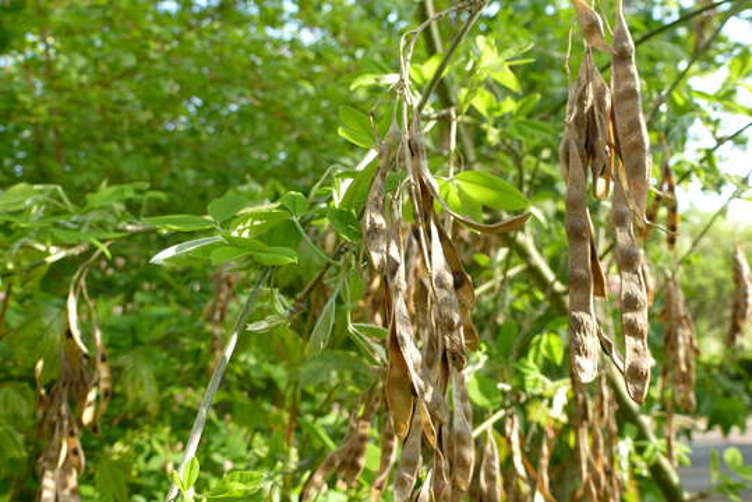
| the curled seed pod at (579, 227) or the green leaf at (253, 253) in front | The curled seed pod |
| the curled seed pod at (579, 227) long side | 8.6 cm |
